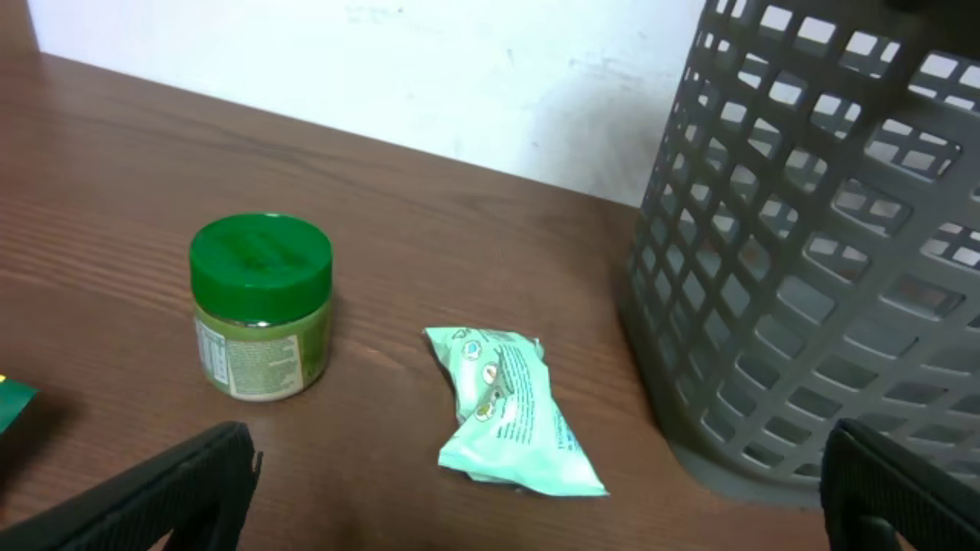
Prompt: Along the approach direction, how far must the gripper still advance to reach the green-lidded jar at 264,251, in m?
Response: 0.154m

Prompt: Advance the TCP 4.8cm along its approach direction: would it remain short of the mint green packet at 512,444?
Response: yes

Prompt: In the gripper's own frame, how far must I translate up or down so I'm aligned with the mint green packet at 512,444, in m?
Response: down 0.107m

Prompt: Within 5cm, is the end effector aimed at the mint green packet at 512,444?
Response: no

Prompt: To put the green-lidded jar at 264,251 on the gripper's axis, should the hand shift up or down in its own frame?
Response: down

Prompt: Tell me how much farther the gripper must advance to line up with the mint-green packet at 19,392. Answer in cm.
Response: 8.6cm

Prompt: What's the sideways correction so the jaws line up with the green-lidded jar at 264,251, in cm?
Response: left 11.3cm

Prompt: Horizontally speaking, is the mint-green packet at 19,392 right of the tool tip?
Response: no

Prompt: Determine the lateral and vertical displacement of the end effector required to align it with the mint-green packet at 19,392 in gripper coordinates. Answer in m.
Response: left 0.190m, then down 0.057m

